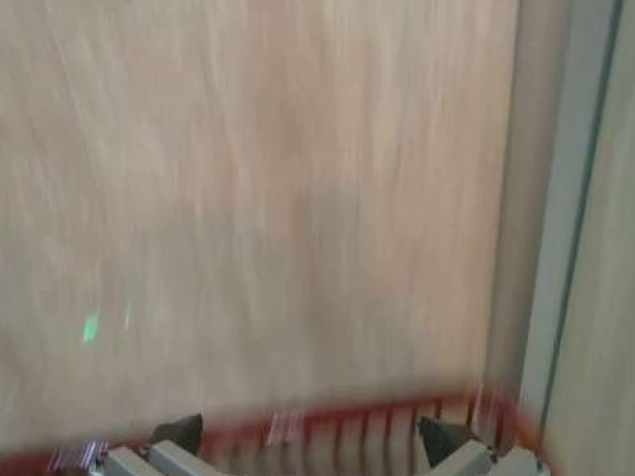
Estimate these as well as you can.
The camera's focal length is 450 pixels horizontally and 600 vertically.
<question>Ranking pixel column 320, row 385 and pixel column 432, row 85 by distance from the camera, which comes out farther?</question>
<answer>Pixel column 320, row 385</answer>
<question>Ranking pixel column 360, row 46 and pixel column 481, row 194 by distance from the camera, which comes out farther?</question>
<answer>Pixel column 481, row 194</answer>
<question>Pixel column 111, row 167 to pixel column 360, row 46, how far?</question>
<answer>About 15.0 cm</answer>
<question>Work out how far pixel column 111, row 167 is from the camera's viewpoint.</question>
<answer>About 25.7 cm</answer>
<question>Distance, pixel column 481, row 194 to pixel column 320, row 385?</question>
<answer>About 15.0 cm</answer>
